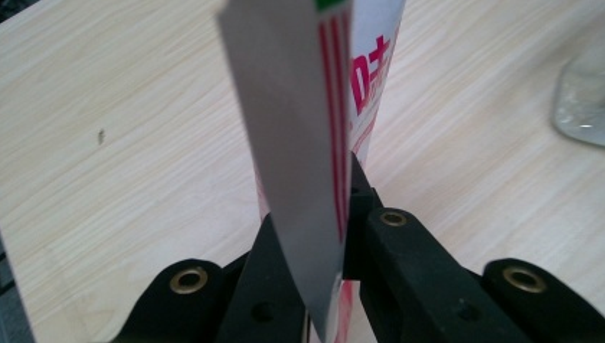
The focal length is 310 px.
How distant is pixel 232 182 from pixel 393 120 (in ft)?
0.467

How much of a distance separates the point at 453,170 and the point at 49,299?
327 millimetres

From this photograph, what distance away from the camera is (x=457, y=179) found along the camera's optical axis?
9.31 inches

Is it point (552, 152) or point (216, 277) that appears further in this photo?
point (552, 152)

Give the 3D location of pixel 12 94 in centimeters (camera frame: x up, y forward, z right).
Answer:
(7.9, 31.6, -29.5)

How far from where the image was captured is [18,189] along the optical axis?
0.277 meters

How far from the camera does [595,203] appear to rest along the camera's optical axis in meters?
0.220

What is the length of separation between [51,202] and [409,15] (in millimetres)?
364

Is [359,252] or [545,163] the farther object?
[545,163]

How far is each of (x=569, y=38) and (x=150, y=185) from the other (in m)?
0.378

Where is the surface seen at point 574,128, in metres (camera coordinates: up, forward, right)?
(0.032, 0.234, 0.204)

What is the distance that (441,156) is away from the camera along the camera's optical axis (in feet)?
0.800

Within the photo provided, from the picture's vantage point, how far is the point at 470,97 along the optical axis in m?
0.258

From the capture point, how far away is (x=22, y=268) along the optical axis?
9.92 inches

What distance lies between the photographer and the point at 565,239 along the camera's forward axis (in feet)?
0.703

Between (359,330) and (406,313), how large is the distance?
17.5 cm

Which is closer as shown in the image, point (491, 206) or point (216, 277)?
point (216, 277)

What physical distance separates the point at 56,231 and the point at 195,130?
0.142 meters

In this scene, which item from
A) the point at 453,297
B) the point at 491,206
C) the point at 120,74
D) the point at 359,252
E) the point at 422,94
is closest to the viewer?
the point at 453,297

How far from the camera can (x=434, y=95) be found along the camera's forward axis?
262 mm

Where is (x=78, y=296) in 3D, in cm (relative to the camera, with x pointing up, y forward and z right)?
(-9.6, 23.9, -17.3)

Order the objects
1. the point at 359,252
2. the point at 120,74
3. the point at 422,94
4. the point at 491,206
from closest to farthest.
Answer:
the point at 359,252, the point at 491,206, the point at 422,94, the point at 120,74

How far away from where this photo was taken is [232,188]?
0.836 feet
